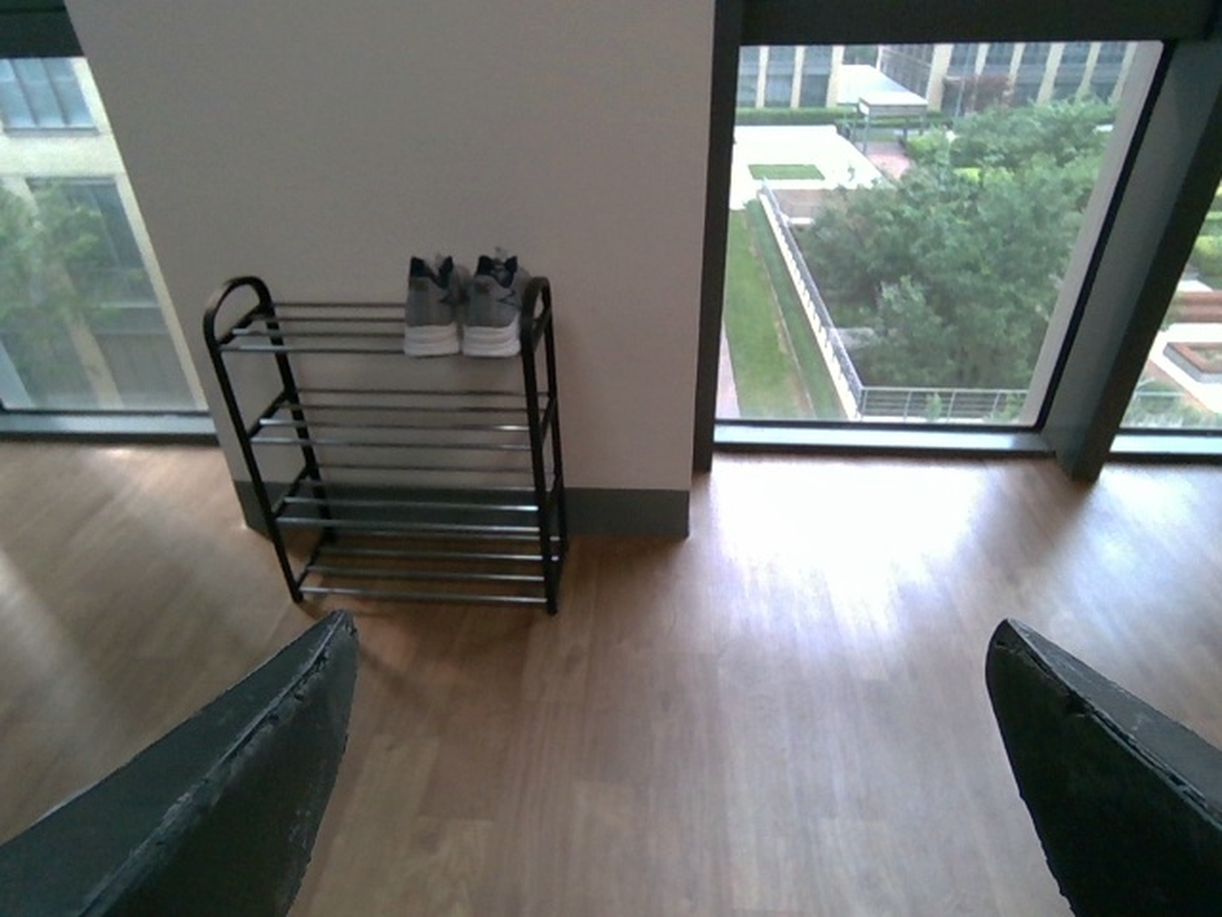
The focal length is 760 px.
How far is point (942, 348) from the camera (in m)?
1.67
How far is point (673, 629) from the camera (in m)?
1.22
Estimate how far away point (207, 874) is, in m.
0.07
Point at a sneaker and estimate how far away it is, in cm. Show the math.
Location: (434, 285)
Edges: (407, 306), (459, 306)
Apparent size = 459 − 407 = 52 px
Physical size ≈ 6.9 cm
Distance = focal length × physical size / apparent size = 760 × 6.9 / 52 = 100.8 cm
